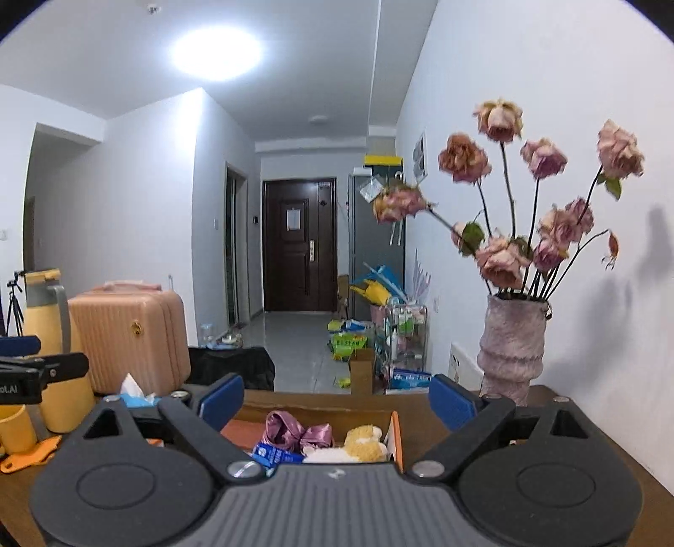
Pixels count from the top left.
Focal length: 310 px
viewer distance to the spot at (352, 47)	6.2 ft
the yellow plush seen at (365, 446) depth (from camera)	1.3 ft
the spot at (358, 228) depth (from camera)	9.7 ft
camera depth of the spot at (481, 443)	0.2 ft
